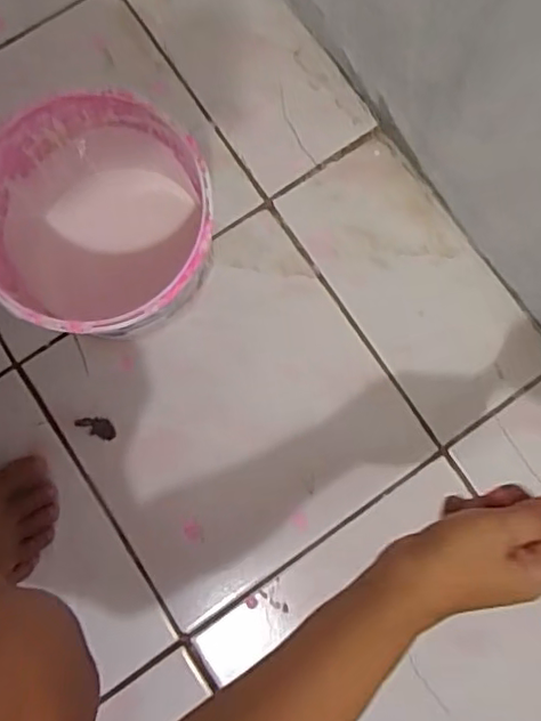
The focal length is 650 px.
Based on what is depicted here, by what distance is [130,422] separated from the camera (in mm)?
640

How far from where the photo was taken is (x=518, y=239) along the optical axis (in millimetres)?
577

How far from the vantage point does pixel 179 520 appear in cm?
64.2

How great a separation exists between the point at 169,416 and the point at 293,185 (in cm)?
26.5

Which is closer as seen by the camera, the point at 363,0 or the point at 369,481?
the point at 363,0

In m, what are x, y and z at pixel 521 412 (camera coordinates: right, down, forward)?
(0.249, 0.047, 0.677)

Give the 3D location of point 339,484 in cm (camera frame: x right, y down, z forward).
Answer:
(6.5, 11.4, 64.9)

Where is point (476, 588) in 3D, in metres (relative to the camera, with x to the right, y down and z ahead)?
(0.128, 0.138, 0.439)

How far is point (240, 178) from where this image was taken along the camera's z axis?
0.647m

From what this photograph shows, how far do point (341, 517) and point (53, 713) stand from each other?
1.313ft

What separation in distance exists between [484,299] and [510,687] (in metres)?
0.355

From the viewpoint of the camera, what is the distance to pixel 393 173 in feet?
2.169

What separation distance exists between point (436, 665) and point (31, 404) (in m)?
0.453

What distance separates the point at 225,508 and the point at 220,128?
15.00 inches

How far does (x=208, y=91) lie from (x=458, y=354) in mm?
376

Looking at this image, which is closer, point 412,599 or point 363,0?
point 412,599

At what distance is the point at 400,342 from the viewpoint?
65.5 cm

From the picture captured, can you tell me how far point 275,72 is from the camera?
0.658m

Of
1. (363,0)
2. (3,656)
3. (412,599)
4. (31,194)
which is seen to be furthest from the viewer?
(31,194)

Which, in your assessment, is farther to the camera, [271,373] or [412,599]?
[271,373]

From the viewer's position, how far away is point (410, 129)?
61.5cm

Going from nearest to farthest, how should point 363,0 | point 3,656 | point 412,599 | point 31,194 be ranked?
point 3,656
point 412,599
point 363,0
point 31,194

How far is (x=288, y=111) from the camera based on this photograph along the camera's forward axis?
26.02 inches
